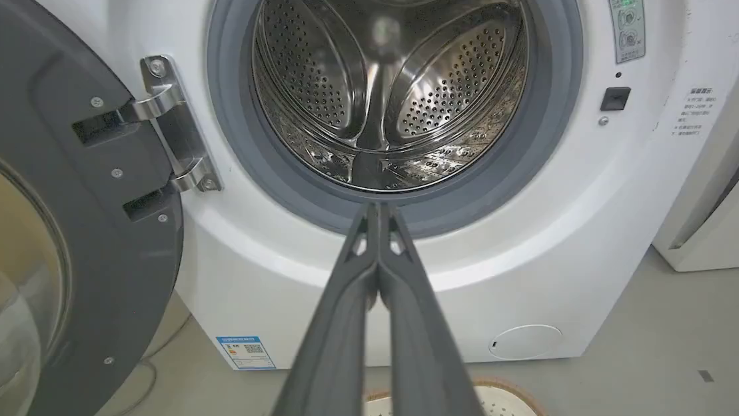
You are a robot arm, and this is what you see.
distance from camera to the metal hinge near (170, 129)? In cm, please. The distance from the camera to the metal hinge near (170, 129) is 32.0 cm.
Please estimate how far the porthole gasket near (231, 94) lies from the metal hinge near (170, 129). In cm, please. Measured point to point, the porthole gasket near (231, 94) and the metal hinge near (170, 129) are 7.4 cm apart.
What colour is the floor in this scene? Grey
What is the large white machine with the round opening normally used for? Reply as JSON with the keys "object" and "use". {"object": "washing machine", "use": "washing clothes"}
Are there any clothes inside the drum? No
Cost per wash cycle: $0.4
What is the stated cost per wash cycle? $0.4
